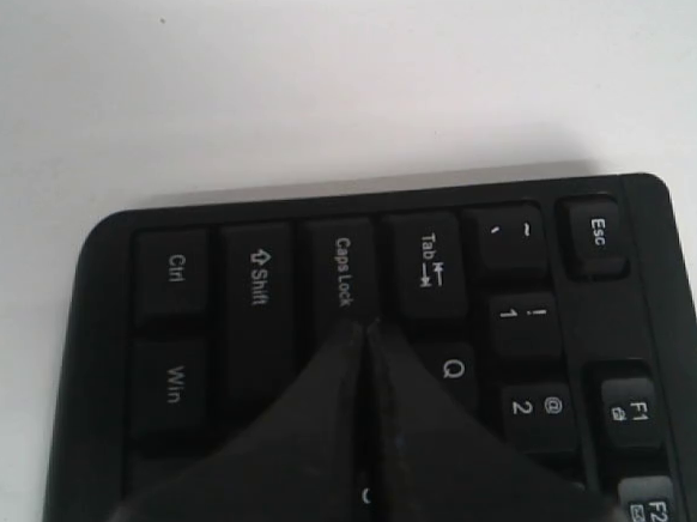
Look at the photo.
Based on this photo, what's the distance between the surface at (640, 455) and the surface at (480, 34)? A straight line from the surface at (640, 455) to the surface at (480, 34) would be 11 centimeters long.
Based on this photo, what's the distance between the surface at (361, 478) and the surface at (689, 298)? A straight line from the surface at (361, 478) to the surface at (689, 298) would be 8 centimeters long.
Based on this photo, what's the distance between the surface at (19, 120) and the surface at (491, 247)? A straight line from the surface at (19, 120) to the surface at (491, 247) would be 13 centimeters long.
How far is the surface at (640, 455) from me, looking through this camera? Seen from the camera, the surface at (640, 455) lies at a depth of 12 centimeters.
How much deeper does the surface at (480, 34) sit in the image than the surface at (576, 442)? The range offset of the surface at (480, 34) beyond the surface at (576, 442) is 4 centimeters.
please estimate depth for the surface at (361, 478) The estimated depth of the surface at (361, 478) from the camera is 11 centimeters.
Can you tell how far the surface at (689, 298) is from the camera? The camera sees the surface at (689, 298) at a depth of 13 centimeters.
